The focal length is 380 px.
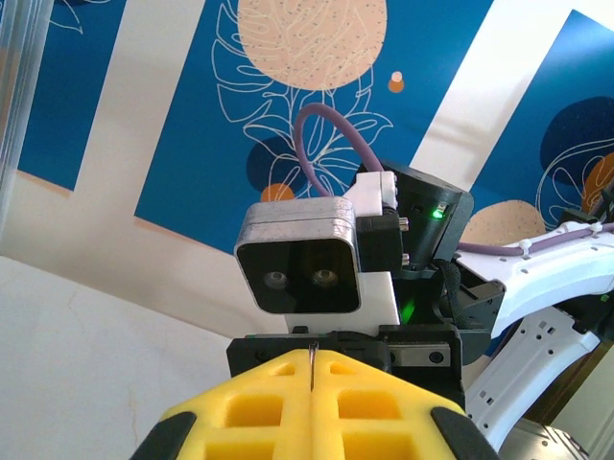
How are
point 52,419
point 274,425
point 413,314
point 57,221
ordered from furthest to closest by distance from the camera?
1. point 57,221
2. point 52,419
3. point 413,314
4. point 274,425

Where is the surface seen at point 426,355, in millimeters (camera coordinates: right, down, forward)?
(50, 53, 157)

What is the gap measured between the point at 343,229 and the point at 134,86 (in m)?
0.62

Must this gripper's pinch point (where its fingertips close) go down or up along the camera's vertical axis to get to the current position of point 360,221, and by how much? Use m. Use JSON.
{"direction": "up", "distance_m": 0.037}

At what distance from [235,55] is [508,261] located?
0.52 meters

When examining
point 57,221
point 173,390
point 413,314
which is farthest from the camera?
point 57,221

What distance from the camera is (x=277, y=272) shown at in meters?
0.14

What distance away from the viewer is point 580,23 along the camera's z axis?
61.3cm

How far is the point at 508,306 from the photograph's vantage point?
0.948 feet

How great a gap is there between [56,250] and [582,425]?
1686mm

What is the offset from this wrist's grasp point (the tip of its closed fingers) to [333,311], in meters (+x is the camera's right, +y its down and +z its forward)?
(0.009, -0.002, 0.057)

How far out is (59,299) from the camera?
23.28 inches

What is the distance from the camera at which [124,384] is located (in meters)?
0.50

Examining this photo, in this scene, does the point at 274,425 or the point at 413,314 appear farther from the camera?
the point at 413,314

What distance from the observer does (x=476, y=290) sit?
27.5 centimetres

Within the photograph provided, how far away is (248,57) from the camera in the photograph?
613 mm

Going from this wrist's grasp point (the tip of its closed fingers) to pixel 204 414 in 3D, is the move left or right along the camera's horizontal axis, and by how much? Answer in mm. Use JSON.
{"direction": "left", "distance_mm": 19}

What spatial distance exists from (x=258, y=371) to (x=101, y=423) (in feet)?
1.54

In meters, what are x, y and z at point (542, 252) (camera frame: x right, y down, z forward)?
(0.209, 0.021, 0.333)

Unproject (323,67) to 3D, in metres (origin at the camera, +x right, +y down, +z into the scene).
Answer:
(0.027, -0.267, 0.621)

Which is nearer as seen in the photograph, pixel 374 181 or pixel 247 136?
pixel 374 181

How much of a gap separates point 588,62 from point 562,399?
81.1cm

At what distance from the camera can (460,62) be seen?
62.5 centimetres

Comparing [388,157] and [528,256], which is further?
[388,157]

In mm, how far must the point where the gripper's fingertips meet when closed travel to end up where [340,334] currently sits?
74

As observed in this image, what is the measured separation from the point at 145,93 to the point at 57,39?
0.15 meters

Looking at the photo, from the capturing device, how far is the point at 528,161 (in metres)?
0.68
